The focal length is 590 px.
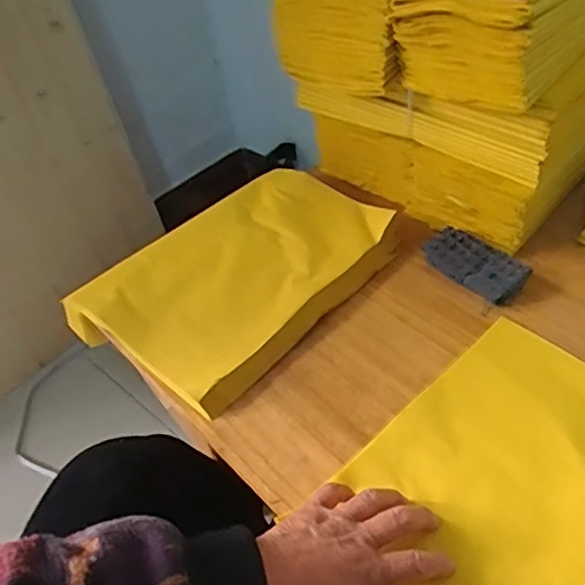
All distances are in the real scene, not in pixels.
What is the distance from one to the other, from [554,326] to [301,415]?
0.844 ft

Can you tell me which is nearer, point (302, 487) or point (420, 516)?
point (420, 516)

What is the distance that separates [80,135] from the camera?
42.49 inches

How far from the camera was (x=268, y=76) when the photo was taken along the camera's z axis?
136.2 centimetres

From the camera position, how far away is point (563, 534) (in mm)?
417

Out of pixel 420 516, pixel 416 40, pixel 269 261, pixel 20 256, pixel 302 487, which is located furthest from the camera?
pixel 20 256

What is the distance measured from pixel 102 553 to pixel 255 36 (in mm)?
1196

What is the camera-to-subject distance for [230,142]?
1.432 meters

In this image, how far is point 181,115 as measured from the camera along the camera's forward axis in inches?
53.84

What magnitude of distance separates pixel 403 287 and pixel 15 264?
770mm

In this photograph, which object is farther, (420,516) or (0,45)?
(0,45)

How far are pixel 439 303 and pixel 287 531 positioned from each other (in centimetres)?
28.7

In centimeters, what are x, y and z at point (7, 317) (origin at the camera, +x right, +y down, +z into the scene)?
(-50.4, 4.6, 111.2)

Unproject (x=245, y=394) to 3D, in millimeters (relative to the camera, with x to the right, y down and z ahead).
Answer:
(-41, 93, 542)

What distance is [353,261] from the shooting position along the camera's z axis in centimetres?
61.8

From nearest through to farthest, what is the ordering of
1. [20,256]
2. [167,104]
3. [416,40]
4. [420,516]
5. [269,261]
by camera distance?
[420,516] < [416,40] < [269,261] < [20,256] < [167,104]

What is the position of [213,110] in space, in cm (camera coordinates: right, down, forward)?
(-17.5, -41.8, 139.0)

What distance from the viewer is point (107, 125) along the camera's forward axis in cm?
111.6

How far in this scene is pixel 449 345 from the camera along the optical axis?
0.548 m

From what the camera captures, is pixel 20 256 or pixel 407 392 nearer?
pixel 407 392

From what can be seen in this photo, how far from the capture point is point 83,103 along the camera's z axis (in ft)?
3.479

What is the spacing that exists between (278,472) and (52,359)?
2.691ft

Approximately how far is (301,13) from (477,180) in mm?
248
